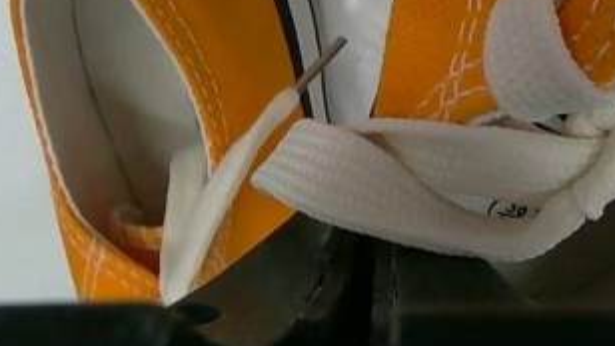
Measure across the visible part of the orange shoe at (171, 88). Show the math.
Physical size ≈ 7.1 cm
Edges: (36, 121), (316, 54)
Apparent size = √((316 − 36)² + (121 − 54)²) = 288 px
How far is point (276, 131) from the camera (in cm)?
18.3
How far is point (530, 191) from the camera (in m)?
0.098
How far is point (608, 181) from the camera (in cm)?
9.6
